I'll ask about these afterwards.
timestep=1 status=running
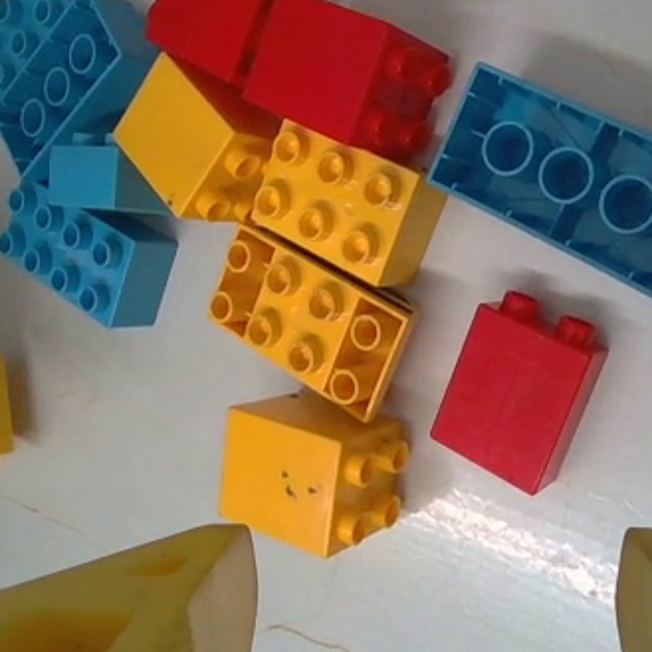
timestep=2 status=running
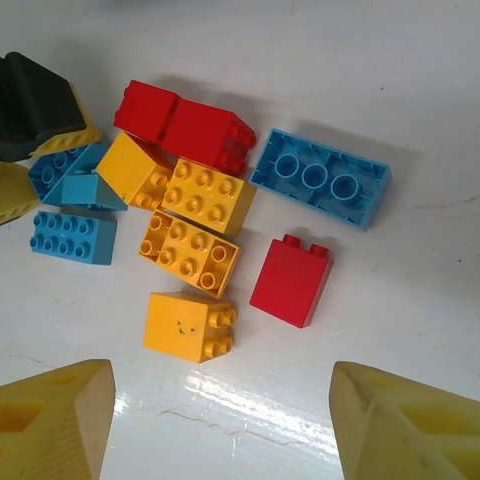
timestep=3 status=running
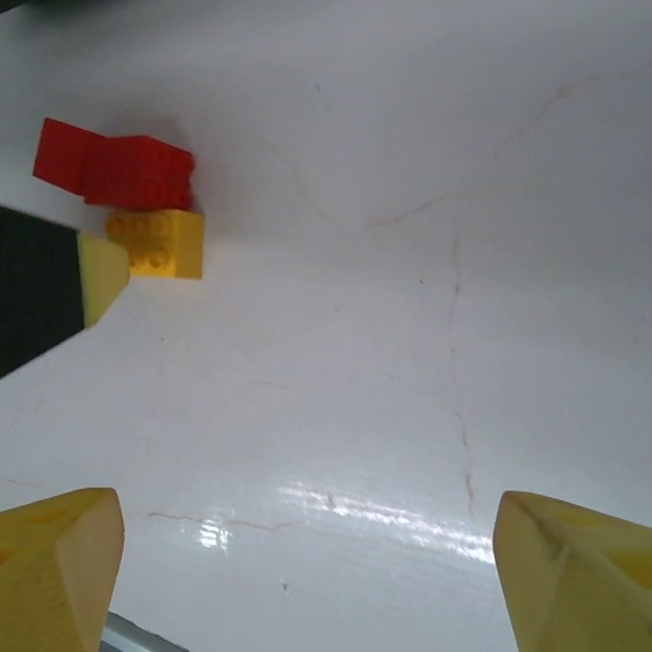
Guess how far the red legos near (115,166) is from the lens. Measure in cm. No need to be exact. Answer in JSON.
{"answer_cm": 25}
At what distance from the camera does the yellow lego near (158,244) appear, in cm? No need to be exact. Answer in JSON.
{"answer_cm": 25}
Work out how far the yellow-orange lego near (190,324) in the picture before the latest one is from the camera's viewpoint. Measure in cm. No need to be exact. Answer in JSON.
{"answer_cm": 21}
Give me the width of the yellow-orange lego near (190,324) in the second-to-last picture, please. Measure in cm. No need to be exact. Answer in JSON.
{"answer_cm": 3}
